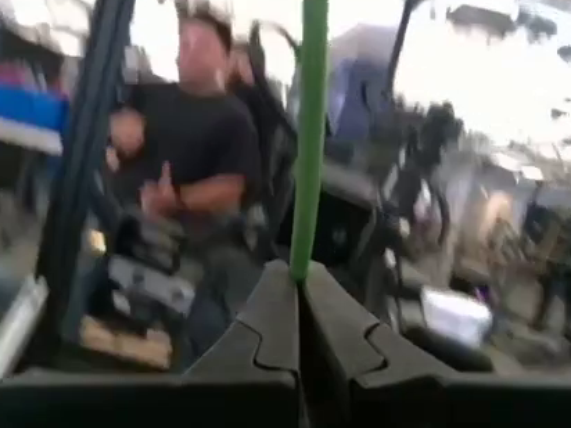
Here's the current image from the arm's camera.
In terms of distance to the camera, which is greater: the point at x=275, y=218 or the point at x=505, y=269? Tell me briefly.
Farther: the point at x=505, y=269
depth of the point at x=505, y=72
Tell me briefly.
I'd say 356.5 cm.
camera to the point at x=40, y=309 longer than camera to the point at x=489, y=269? True or false?
False
Find how much deeper the point at x=276, y=243 is than the point at x=269, y=360 in this image. Tell me briefly.
My estimate is 22.6 cm.
Can you estimate how far the point at x=269, y=360 is from the point at x=505, y=72? Tell me briefly.
It comes to 404.5 cm.
